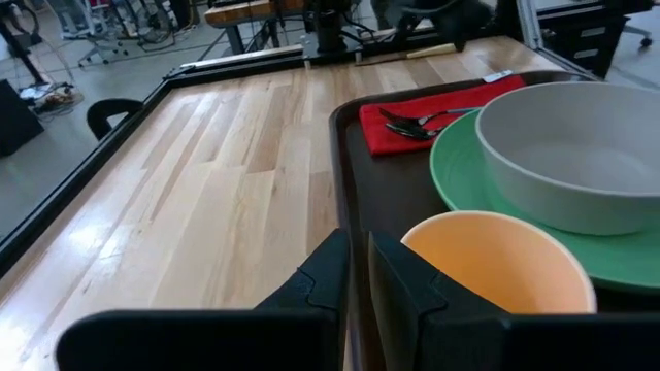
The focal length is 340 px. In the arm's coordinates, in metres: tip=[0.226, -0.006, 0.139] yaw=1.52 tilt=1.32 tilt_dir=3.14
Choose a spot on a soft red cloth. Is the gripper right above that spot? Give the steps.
Soft red cloth: pixel (386, 143)
Spot straight below the gripper: below the picture
Gap right in the picture ≈ 0.036 m
Gap up in the picture ≈ 0.294 m
Picture right, in the arm's axes = (cos(yaw), sin(yaw)) = (cos(1.52), sin(1.52)) = (0.051, 0.999)
Picture up, in the arm's axes = (-sin(yaw), cos(yaw)) = (-0.999, 0.051)
Move = gap right * picture right + gap up * picture up = 0.036 * (0.051, 0.999) + 0.294 * (-0.999, 0.051) = (-0.292, 0.051) m
Goal = tip + move = (0.226, -0.006) + (-0.292, 0.051) = (-0.066, 0.045) m
Length of the move = sqrt((-0.292)^2 + 0.051^2) = 0.296 m
Lined up (within 0.02 m)? 0.296 >= 0.02, so no
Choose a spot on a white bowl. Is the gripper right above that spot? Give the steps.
White bowl: pixel (569, 133)
Spot straight below the gripper: below the picture
Gap right in the picture ≈ 0.211 m
Gap up in the picture ≈ 0.224 m
Picture right, in the arm's axes = (cos(yaw), sin(yaw)) = (cos(1.52), sin(1.52)) = (0.051, 0.999)
Picture up, in the arm's axes = (-sin(yaw), cos(yaw)) = (-0.999, 0.051)
Move = gap right * picture right + gap up * picture up = 0.211 * (0.051, 0.999) + 0.224 * (-0.999, 0.051) = (-0.213, 0.222) m
Goal = tip + move = (0.226, -0.006) + (-0.213, 0.222) = (0.013, 0.216) m
Length of the move = sqrt((-0.213)^2 + 0.222^2) = 0.308 m
Lined up (within 0.02 m)? 0.308 >= 0.02, so no
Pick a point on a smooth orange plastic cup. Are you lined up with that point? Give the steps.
Smooth orange plastic cup: pixel (498, 256)
Spot straight below the gripper: below the picture
Gap right in the picture ≈ 0.072 m
Gap up in the picture ≈ 0.055 m
Picture right, in the arm's axes = (cos(yaw), sin(yaw)) = (cos(1.52), sin(1.52)) = (0.051, 0.999)
Picture up, in the arm's axes = (-sin(yaw), cos(yaw)) = (-0.999, 0.051)
Move = gap right * picture right + gap up * picture up = 0.072 * (0.051, 0.999) + 0.055 * (-0.999, 0.051) = (-0.051, 0.075) m
Goal = tip + move = (0.226, -0.006) + (-0.051, 0.075) = (0.175, 0.069) m
Length of the move = sqrt((-0.051)^2 + 0.075^2) = 0.091 m
Lined up (within 0.02 m)? 0.091 >= 0.02, so no
